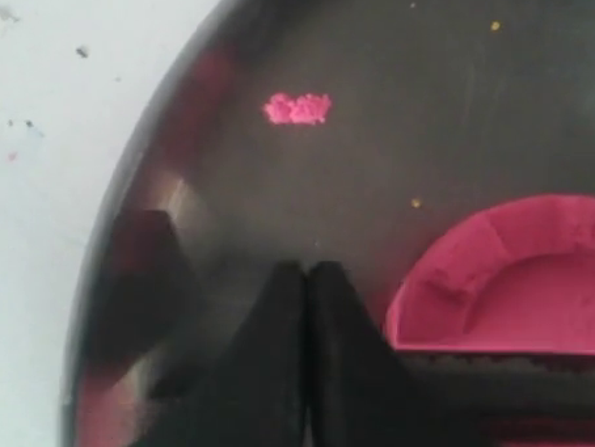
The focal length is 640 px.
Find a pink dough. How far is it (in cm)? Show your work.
Position in the image: (285, 110)
Endpoints: (264, 108), (328, 108)
Span in the image = 328 - 264 = 64 px
Actual span ≈ 1.4 cm
Depth = focal length · actual span / span in the image = 640 · 1.4 / 64 = 14.0 cm
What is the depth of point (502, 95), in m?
0.15
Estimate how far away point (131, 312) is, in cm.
13.2
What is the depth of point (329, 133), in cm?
14.4
